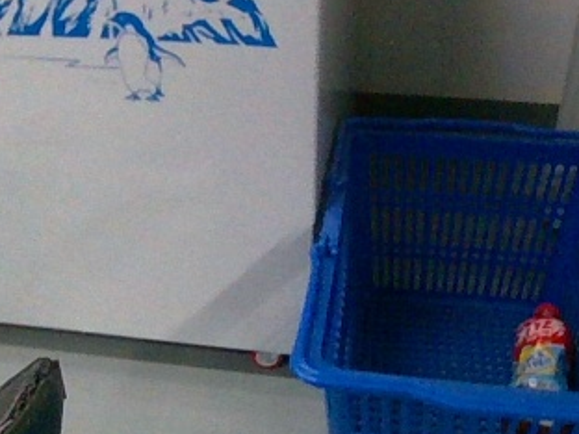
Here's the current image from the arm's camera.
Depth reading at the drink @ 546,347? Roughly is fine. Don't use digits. thirty-two inches
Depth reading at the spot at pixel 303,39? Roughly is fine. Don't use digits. twenty-six inches
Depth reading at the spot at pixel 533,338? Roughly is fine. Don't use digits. thirty-three inches
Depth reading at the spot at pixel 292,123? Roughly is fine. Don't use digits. twenty-seven inches
